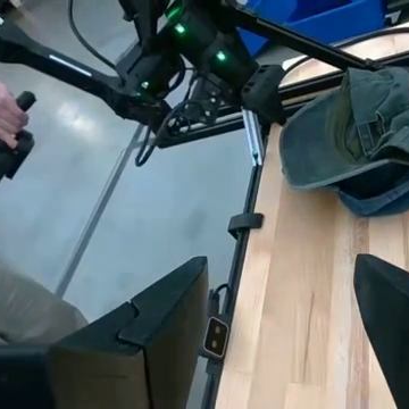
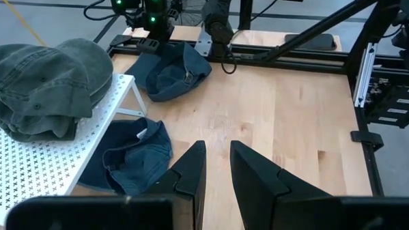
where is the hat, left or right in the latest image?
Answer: left
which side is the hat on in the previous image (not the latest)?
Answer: right
